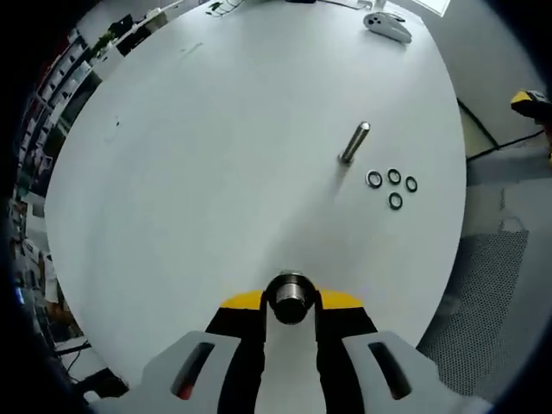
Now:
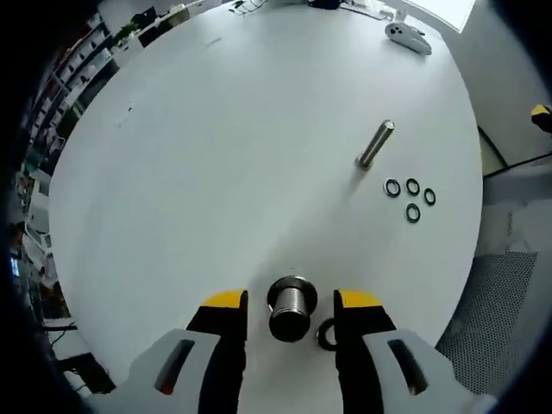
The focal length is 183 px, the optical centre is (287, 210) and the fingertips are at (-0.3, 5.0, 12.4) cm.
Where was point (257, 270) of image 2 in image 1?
[255, 268]
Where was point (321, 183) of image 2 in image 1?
[307, 181]
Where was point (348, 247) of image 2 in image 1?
[336, 239]
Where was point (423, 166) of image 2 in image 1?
[404, 155]
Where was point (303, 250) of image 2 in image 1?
[295, 246]
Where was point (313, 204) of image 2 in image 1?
[301, 202]
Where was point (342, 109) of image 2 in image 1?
[323, 108]
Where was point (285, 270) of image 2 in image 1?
[281, 266]
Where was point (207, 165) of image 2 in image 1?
[199, 172]
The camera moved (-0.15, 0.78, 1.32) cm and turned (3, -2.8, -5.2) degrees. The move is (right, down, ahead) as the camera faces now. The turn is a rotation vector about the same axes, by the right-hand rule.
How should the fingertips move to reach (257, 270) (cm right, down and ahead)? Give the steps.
Same point in image 1: (255, 268)
Lens distortion: small
Without the rotation = (255, 268) rotated by (-3, 2.8, 5.2) degrees = (258, 275)
Shift in y = 275 − 270 = 5 px, too small to triangulate
Depth ≈ 14.4 cm
Right of the camera ≈ -2.5 cm
Down from the camera ≈ 5.0 cm
Offset = (right, down, depth) − fingertips = (-2.5, 5.0, 14.4) − (-0.3, 5.0, 12.4) = (-2.2, 0.0, 2.0) cm
Would closing now pinch that exact spot? no
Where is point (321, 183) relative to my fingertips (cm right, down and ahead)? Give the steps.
Same point in image 1: (307, 181)
Lens distortion: small
Without the rotation = (307, 181) rotated by (-3, 2.8, 5.2) degrees = (318, 193)
Shift in y = 193 − 183 = 10 px
Pixels from centre = 193 − 210 = -17 px
Depth = (focal length × move down − pixels from centre × move ahead) ÷ shift = (183 × 0.78 − (-17) × 1.32) ÷ 10 = (142.74 − (-22.44)) ÷ 10 = 165.18 ÷ 10 = 16.5 cm
Right of the camera = (x − centre x) × depth ÷ focal length = (321 − 287) × 16.5 ÷ 183 = 3.1 cm
Down from the camera = (y − centre y) × depth ÷ focal length = (183 − 210) × 16.5 ÷ 183 = -2.4 cm
Offset = (right, down, depth) − fingertips = (3.1, -2.4, 16.5) − (-0.3, 5.0, 12.4) = (3.4, -7.4, 4.1) cm
Would closing now pinch that exact spot? no
